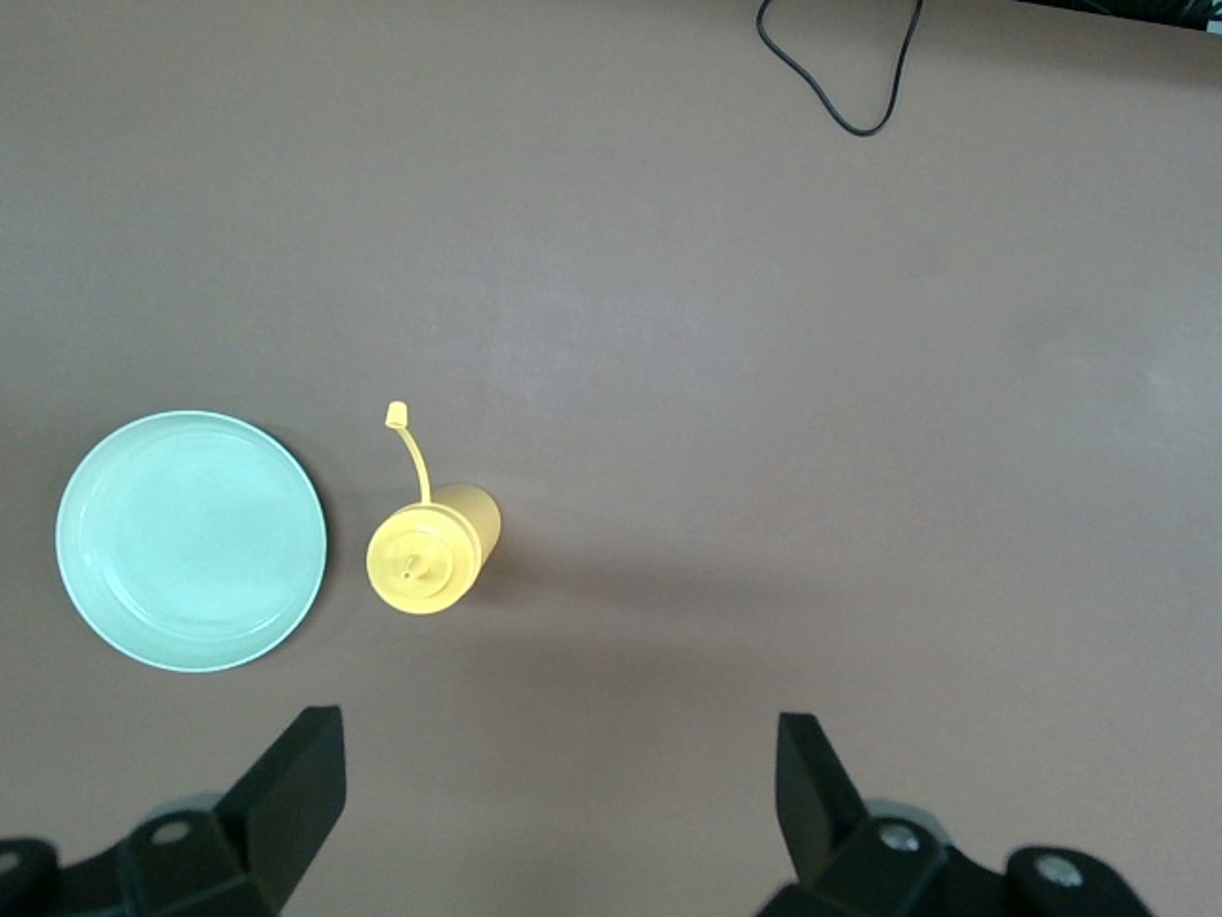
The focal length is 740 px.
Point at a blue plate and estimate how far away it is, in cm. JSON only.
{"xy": [188, 530], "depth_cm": 56.9}
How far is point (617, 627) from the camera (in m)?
0.59
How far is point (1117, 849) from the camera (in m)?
0.62
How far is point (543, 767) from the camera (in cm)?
59.9
